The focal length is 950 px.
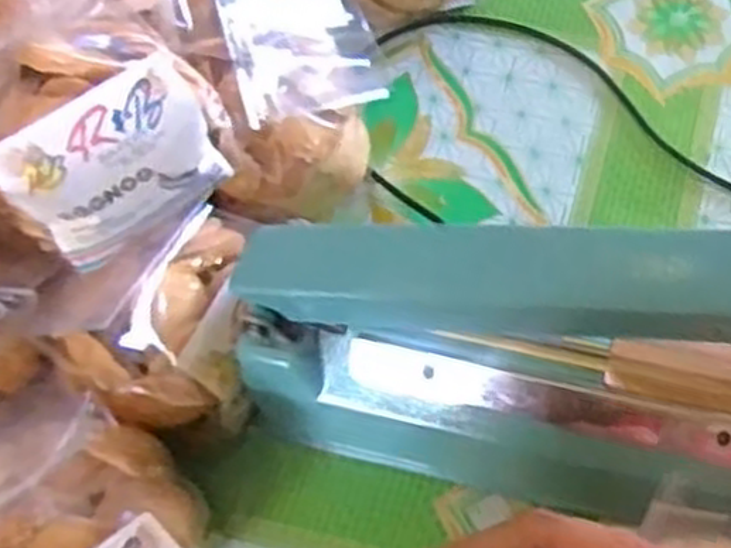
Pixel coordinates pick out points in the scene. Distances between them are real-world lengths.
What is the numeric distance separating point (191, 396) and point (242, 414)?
0.032 meters

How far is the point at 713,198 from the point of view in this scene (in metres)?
0.467

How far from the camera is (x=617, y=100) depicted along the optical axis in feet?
1.660

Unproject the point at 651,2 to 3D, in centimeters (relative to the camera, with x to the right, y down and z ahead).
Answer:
(16.6, -16.1, 52.9)

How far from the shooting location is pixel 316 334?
40.9 cm

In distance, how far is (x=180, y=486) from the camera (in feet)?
1.416

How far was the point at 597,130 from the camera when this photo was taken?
50.1 centimetres

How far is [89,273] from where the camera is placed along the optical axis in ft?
1.420

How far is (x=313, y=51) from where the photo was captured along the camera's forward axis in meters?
0.474

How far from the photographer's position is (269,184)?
18.69 inches

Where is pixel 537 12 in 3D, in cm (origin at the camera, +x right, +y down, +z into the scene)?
(10.0, -15.4, 54.1)

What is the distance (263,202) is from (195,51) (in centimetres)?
8.3

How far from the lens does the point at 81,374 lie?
0.429 metres

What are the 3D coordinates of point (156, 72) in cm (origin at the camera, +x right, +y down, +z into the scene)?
(-7.4, -7.8, 39.2)
